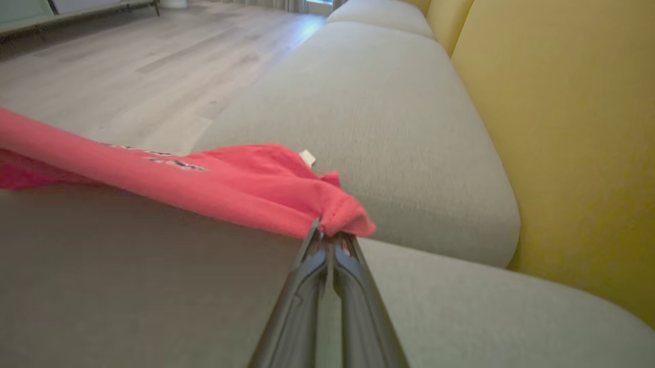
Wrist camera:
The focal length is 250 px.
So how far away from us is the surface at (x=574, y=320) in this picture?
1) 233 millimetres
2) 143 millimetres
1)

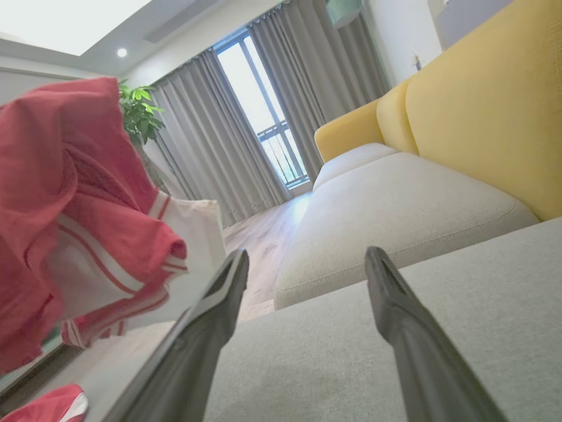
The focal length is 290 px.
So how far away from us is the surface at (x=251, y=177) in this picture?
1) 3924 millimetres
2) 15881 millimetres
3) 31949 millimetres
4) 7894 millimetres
1)

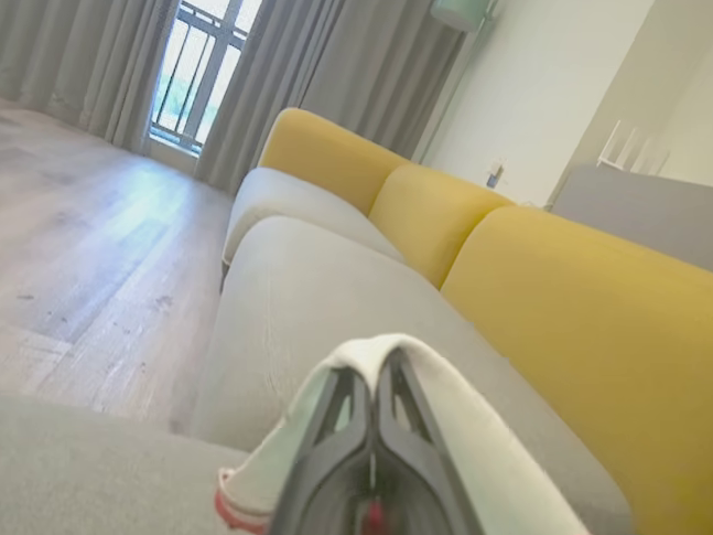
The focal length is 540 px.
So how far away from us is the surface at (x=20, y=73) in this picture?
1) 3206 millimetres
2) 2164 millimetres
1)

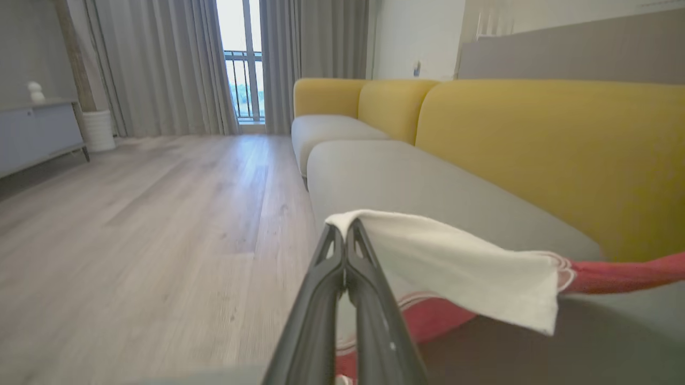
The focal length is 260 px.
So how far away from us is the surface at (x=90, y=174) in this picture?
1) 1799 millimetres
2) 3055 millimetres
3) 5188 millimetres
1)

